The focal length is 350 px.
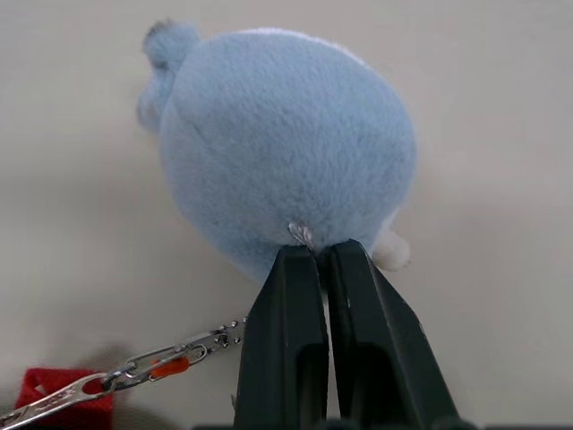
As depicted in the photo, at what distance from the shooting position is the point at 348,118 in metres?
0.083

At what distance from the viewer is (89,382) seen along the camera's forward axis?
0.370ft

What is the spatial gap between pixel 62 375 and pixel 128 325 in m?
0.026

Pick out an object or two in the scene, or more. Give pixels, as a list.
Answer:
- shiny metal chain [134,367]

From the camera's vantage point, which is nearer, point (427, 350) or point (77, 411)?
point (427, 350)

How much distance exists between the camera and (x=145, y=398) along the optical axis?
114 mm

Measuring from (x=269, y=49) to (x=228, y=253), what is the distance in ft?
0.176

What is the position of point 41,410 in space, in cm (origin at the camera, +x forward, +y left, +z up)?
(10.6, 7.4, -5.9)

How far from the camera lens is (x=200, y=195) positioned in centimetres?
9.1

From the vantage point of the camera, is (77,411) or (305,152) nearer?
(305,152)

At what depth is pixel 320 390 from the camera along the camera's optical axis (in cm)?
6.5

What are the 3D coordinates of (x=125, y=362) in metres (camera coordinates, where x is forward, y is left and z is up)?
(0.114, 0.051, -0.048)

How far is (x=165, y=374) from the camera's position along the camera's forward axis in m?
0.115

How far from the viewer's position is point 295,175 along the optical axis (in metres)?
0.081

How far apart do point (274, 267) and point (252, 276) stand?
26 millimetres

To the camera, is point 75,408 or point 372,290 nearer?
point 372,290

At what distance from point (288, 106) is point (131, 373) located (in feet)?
0.322

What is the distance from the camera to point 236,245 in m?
0.093
